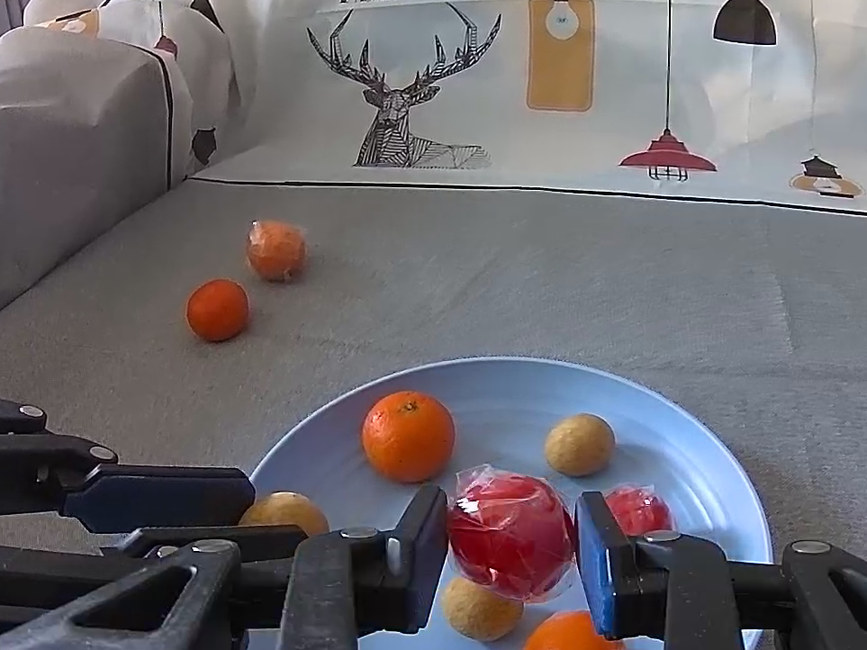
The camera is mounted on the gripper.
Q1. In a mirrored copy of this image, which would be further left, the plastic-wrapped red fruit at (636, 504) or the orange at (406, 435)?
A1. the plastic-wrapped red fruit

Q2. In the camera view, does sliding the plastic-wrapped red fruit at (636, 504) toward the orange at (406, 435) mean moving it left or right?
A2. left

